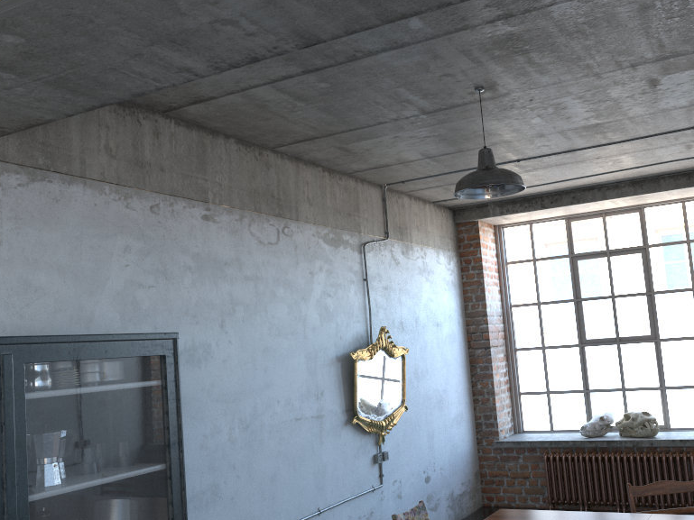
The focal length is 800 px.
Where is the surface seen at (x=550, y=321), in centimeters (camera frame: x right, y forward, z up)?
(275, 1088, -83)

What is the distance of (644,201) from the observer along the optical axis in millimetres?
10124

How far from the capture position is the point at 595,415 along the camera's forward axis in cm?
1011

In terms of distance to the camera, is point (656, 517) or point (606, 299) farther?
point (606, 299)

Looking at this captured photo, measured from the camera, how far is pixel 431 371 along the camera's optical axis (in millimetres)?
9419

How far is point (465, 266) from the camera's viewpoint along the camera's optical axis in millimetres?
10690

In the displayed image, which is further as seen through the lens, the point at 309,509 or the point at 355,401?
the point at 355,401

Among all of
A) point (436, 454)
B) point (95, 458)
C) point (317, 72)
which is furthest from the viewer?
point (436, 454)

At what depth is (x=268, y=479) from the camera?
6.26m

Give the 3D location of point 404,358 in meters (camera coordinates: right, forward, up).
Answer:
(0.61, 8.52, -1.04)

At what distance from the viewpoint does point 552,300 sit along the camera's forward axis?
1090 cm

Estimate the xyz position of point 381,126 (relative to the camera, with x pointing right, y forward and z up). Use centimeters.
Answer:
(28, 648, 108)

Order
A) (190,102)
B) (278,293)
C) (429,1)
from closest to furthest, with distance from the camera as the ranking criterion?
(429,1) < (190,102) < (278,293)

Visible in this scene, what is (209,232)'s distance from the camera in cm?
598

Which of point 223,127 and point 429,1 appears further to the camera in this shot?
point 223,127

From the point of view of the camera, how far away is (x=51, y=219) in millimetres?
4655

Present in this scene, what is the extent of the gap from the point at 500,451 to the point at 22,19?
342 inches

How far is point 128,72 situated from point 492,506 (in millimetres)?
8349

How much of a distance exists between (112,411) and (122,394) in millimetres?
112

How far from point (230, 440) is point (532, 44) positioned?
3.46 m

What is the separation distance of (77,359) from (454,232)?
7.33m

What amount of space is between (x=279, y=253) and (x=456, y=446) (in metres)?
4.26

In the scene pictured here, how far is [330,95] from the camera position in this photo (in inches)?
221
